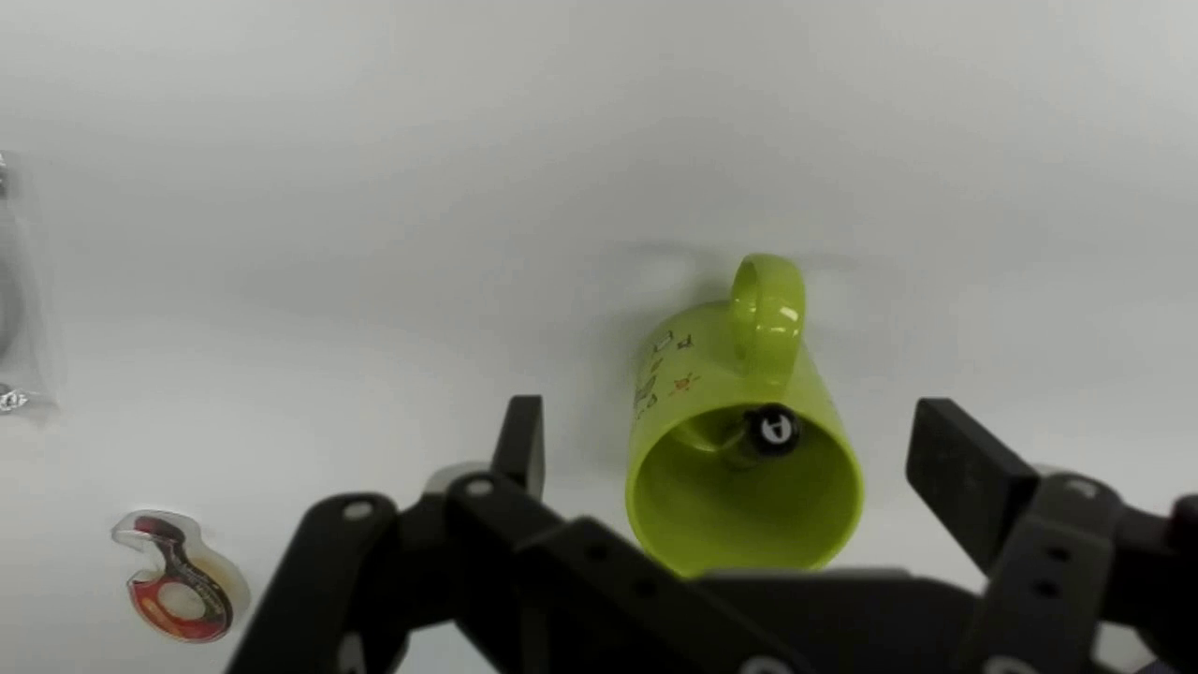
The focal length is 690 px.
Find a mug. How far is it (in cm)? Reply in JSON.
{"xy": [722, 513], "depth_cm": 28.8}
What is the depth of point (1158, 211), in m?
0.282
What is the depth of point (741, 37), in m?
0.268
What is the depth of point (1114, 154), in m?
0.275
